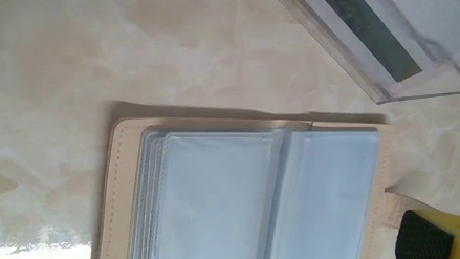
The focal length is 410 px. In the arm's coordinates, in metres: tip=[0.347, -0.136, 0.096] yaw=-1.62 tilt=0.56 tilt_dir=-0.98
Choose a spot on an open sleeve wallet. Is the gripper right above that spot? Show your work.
Open sleeve wallet: at (242, 231)
Spot straight below the gripper: (105, 137)
Gap right in the image ≈ 0.065 m
Gap up in the image ≈ -0.053 m
Image right, in the arm's axes = (cos(yaw), sin(yaw)) = (cos(-1.62), sin(-1.62)) = (-0.049, -0.999)
Image up, in the arm's axes = (-sin(yaw), cos(yaw)) = (0.999, -0.049)
Move = gap right × image right + gap up × image up = 0.065 × (-0.049, -0.999) + (-0.053) × (0.999, -0.049) = (-0.056, -0.062) m
Target = tip + move = (0.347, -0.136) + (-0.056, -0.062) = (0.291, -0.198) m
Distance to move = √((-0.056)² + (-0.062)²) = 0.084 m
Lined up (within 0.02 m)? 0.084 ≥ 0.02, so no
